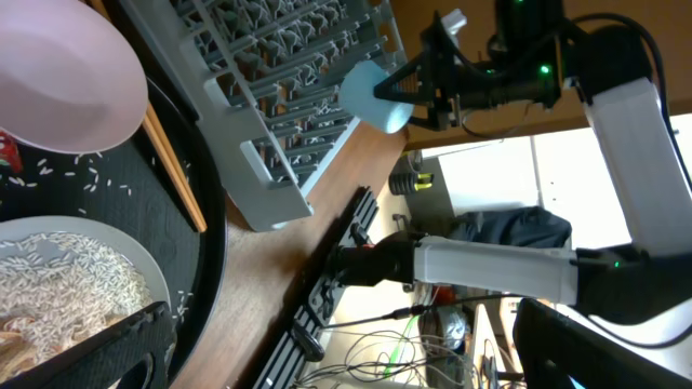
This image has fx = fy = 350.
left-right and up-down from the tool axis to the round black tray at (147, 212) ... Left 19.6 cm, down 9.5 cm.
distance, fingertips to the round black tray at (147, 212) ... 31.8 cm.
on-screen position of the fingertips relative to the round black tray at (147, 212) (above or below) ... Below.
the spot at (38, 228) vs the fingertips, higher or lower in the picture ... Higher.
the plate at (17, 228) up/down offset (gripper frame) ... Down 5.8 cm.
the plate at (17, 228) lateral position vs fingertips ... Left 23.3 cm.
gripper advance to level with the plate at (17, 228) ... 13.9 cm.
